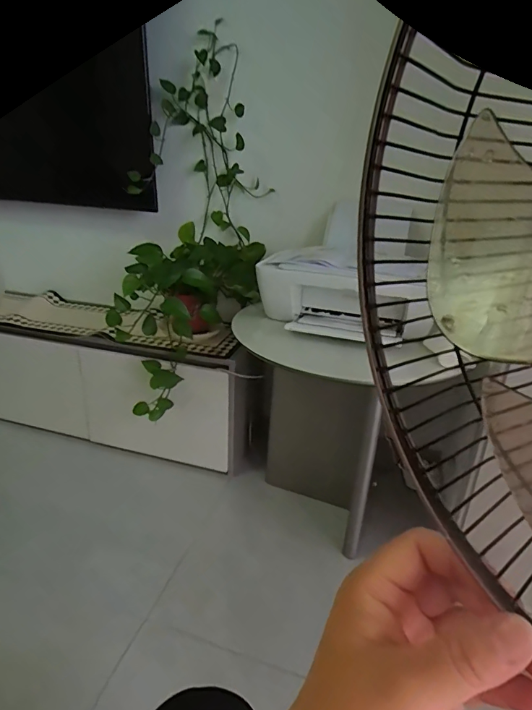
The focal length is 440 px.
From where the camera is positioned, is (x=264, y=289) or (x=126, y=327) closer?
(x=264, y=289)

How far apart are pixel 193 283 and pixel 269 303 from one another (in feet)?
0.816

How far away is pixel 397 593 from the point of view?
192mm

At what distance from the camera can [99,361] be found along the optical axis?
1.371 m

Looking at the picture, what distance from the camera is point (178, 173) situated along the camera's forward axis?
4.198 feet

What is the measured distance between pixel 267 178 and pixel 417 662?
1257 millimetres

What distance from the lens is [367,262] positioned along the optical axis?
7.24 inches

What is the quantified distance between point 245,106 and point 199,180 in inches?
10.81

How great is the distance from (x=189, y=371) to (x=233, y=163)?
58.7 cm

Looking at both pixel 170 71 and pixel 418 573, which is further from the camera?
pixel 170 71

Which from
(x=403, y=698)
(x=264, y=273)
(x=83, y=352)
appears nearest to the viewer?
(x=403, y=698)

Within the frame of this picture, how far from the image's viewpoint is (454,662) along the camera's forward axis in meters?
0.158

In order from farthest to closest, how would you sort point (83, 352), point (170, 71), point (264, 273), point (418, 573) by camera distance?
1. point (83, 352)
2. point (170, 71)
3. point (264, 273)
4. point (418, 573)

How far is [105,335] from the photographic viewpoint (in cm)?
129.2

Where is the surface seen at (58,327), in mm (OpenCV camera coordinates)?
(-606, -79, 1279)

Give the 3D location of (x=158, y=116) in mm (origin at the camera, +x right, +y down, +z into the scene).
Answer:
(-286, -635, 1170)

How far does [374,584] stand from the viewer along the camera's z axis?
7.56 inches

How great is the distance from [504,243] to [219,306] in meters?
1.071

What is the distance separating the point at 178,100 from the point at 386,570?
1.288 metres

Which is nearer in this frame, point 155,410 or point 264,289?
point 264,289

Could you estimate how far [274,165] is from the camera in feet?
4.074

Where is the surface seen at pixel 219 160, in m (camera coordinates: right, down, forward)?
(-0.133, -0.554, 1.249)

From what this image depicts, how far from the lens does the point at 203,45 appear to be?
1129 millimetres
